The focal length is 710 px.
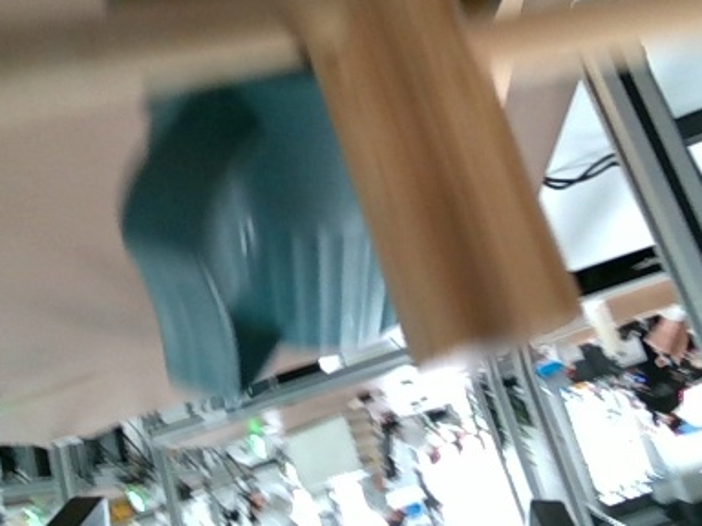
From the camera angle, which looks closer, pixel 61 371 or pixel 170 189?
pixel 170 189

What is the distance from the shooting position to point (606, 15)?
128mm

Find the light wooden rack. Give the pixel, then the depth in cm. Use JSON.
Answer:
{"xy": [403, 101], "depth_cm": 11.9}

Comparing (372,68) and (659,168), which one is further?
(659,168)

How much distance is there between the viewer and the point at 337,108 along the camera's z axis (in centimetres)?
12.1

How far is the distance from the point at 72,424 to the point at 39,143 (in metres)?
1.20

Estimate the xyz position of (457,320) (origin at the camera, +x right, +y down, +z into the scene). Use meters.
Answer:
(0.018, 0.009, 0.116)

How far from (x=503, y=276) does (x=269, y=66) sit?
0.06m

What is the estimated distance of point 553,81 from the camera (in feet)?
2.28

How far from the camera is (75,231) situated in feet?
2.26

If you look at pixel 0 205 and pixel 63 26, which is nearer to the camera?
pixel 63 26

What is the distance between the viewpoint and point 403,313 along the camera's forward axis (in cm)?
12.0

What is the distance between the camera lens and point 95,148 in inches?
22.15

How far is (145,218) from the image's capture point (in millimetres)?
166

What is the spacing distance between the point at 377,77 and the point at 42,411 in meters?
1.43

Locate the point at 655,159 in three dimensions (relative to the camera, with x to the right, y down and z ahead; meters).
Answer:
(0.229, -0.078, 0.529)

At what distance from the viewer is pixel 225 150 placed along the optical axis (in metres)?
0.16

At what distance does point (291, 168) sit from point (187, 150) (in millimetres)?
25
